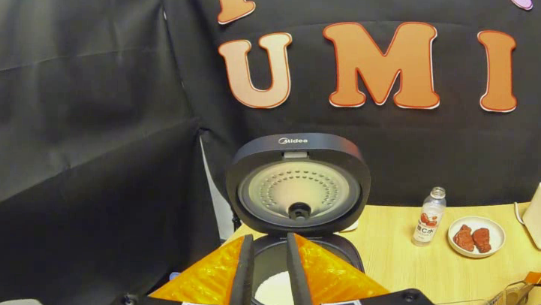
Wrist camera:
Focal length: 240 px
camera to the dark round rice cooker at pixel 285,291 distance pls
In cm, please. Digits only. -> 41.3
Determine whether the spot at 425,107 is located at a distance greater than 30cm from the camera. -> yep
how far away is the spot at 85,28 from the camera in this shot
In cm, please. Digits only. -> 55.5
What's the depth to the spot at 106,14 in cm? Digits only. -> 62.2
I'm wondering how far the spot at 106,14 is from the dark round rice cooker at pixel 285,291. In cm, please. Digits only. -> 116.6
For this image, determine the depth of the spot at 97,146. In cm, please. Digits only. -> 65.7
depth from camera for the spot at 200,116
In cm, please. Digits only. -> 103.9
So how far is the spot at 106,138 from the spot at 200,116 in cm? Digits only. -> 44.9
